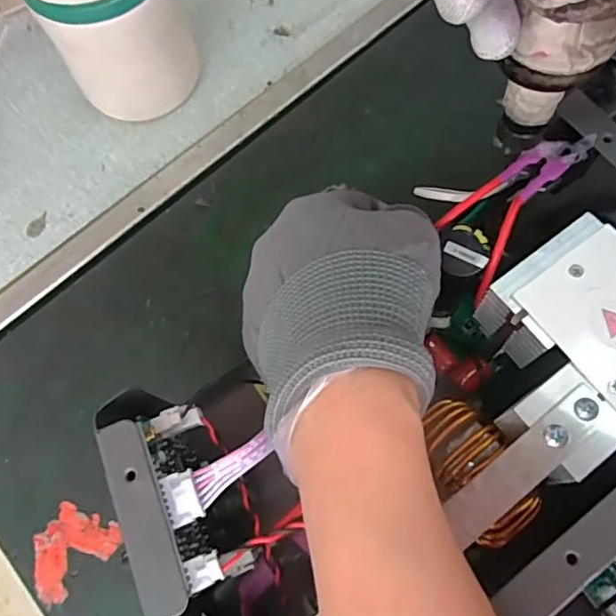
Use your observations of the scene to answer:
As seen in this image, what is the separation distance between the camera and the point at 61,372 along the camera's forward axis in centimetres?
36.4

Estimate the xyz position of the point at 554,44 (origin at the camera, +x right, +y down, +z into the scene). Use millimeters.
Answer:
(73, -78, 164)

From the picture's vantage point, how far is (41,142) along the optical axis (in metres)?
0.433

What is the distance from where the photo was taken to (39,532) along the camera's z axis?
0.339m

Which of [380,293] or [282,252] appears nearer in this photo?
[380,293]

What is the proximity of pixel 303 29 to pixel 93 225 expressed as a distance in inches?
9.11

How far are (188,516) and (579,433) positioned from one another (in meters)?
0.140

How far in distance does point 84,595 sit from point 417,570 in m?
0.263

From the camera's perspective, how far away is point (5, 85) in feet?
1.481

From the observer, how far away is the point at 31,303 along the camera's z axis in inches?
15.17

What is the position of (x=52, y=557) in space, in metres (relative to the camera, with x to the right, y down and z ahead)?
(-0.148, 0.145, 0.336)

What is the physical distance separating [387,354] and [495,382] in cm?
10.1

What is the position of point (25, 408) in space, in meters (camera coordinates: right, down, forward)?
(-0.177, 0.063, 0.358)

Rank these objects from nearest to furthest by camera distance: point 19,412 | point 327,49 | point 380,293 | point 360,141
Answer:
point 380,293
point 19,412
point 360,141
point 327,49

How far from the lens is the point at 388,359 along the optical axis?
165 millimetres

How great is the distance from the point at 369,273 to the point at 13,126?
377mm

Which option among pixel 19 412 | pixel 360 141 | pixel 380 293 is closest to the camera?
pixel 380 293

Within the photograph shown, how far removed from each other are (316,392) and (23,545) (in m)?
0.266

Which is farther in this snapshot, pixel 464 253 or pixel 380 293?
pixel 464 253

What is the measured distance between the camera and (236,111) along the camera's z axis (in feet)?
1.411

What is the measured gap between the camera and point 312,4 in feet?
1.521

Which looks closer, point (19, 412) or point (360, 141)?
point (19, 412)

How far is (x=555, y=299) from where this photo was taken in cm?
21.5
